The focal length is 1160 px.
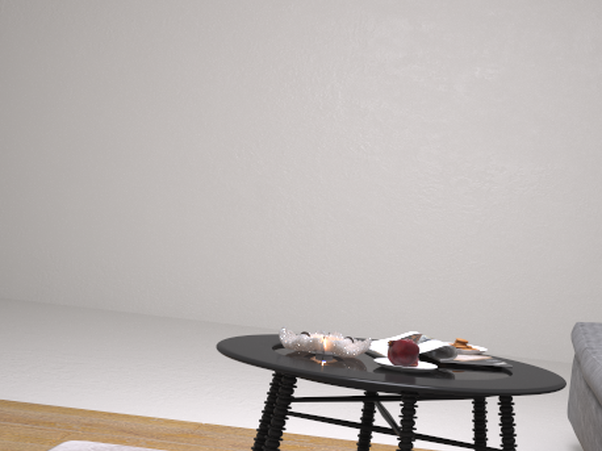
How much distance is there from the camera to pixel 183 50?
26.6ft

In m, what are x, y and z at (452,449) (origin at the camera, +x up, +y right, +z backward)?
(-0.84, 0.57, -4.31)

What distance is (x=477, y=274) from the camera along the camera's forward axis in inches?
308

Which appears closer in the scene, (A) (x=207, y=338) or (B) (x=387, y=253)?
(A) (x=207, y=338)

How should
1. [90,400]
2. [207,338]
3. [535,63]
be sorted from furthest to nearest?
[535,63], [207,338], [90,400]

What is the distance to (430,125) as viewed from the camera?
25.8 ft

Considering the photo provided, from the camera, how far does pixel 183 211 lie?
8109 millimetres

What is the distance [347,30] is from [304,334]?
5.05 m

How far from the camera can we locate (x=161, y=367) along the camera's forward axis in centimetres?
570

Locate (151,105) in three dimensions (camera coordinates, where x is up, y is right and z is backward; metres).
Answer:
(0.81, -1.00, -8.14)

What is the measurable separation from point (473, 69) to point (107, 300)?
2.96 meters

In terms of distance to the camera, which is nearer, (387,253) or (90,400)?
(90,400)

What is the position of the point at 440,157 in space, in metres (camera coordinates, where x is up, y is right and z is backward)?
(0.46, 0.95, -7.86)

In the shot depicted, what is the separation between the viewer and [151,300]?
8140mm

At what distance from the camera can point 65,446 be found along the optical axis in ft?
12.1

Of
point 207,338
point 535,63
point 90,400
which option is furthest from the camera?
point 535,63

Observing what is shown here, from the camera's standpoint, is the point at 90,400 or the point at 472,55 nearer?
the point at 90,400

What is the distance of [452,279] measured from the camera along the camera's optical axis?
309 inches

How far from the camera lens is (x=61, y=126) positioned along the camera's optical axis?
27.0 ft

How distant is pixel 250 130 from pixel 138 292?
1.35 meters

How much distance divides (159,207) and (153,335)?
142 centimetres

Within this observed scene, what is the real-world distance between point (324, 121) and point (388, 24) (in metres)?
0.79

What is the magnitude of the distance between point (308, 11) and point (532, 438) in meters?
4.14
